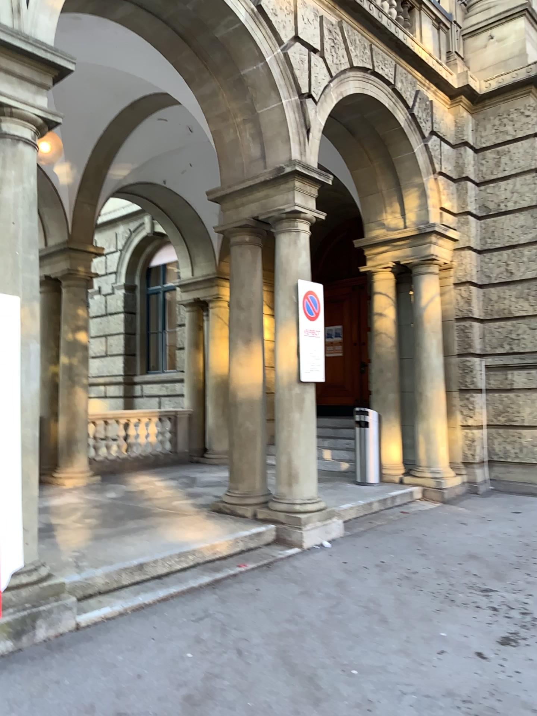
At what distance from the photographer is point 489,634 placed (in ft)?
11.8

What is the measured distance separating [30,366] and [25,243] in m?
0.78

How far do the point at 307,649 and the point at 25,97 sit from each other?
387cm

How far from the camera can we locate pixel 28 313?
373cm

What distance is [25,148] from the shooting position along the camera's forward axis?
3875 millimetres

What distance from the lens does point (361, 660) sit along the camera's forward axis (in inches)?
131

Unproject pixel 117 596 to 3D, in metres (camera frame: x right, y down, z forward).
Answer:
(-1.05, 1.72, 4.16)

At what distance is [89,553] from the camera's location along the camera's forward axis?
4621 millimetres

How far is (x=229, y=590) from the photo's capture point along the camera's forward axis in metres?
4.36

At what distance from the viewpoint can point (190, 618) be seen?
12.7 ft

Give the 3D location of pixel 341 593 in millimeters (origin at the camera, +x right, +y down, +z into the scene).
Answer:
(532, 1747, 4285)

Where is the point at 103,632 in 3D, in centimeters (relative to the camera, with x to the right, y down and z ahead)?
(-101, 173, 366)

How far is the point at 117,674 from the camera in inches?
126

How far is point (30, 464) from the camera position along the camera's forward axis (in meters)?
3.72
